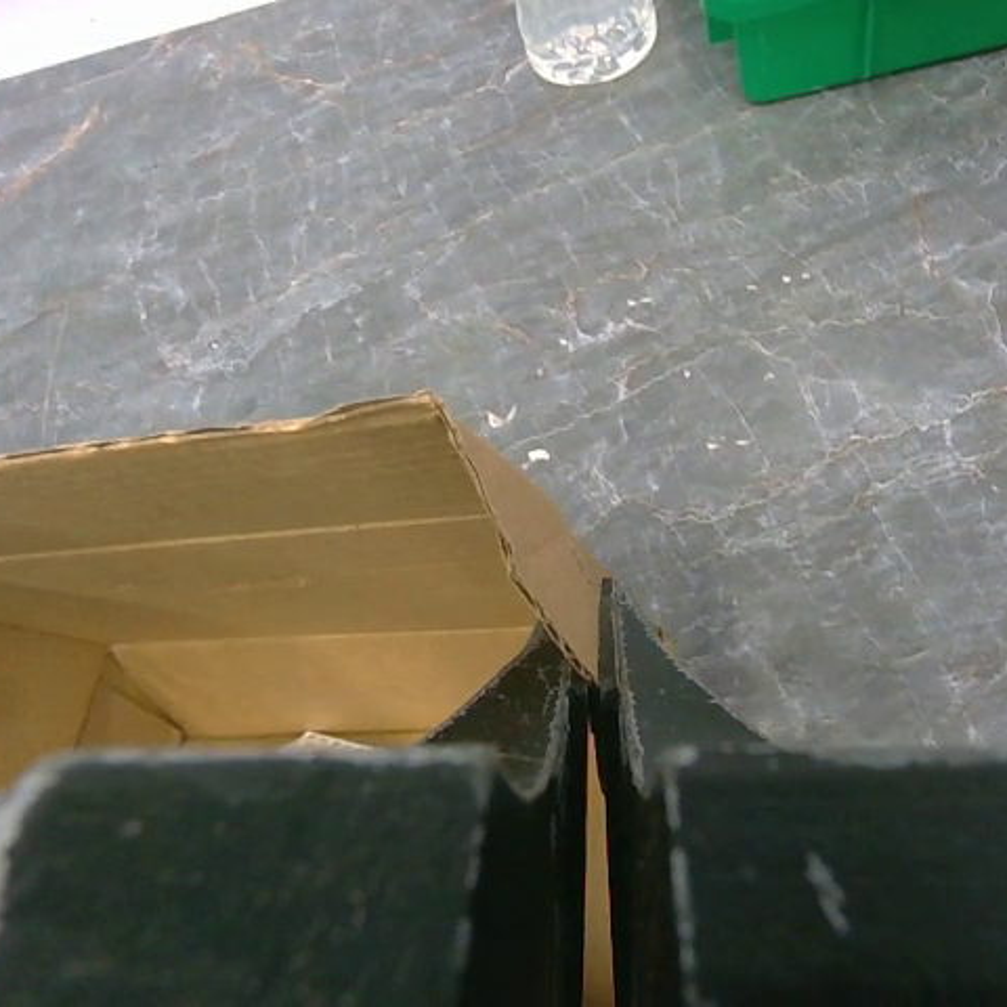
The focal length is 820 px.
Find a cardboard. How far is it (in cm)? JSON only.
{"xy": [332, 575], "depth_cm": 17.8}
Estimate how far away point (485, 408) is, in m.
0.320
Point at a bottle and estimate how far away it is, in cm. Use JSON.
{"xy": [580, 40], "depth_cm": 37.8}
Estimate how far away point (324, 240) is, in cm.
38.4
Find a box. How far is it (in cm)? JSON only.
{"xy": [800, 47], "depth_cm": 33.2}
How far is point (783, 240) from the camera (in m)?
0.324
